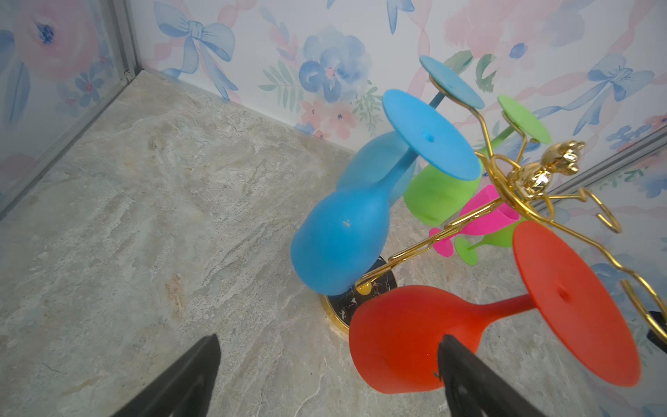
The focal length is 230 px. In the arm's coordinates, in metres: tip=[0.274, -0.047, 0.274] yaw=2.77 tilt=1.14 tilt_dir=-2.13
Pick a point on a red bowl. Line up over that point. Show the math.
Red bowl: at (404, 346)
Where the gripper would land: (242, 383)
Gap right in the picture ≈ 0.091 m
Gap up in the picture ≈ 0.015 m
Picture right, in the arm's axes = (cos(yaw), sin(yaw)) = (cos(2.77), sin(2.77)) = (-0.932, 0.363)
Picture up, in the arm's axes = (-sin(yaw), cos(yaw)) = (-0.363, -0.932)
Move = gap right × picture right + gap up × picture up = 0.091 × (-0.932, 0.363) + 0.015 × (-0.363, -0.932) = (-0.090, 0.019) m
Goal = tip + move = (0.274, -0.047) + (-0.090, 0.019) = (0.184, -0.028) m
Length of the move = √((-0.090)² + 0.019²) = 0.092 m
Lined up before the move (within 0.02 m)? 0.092 ≥ 0.02, so no
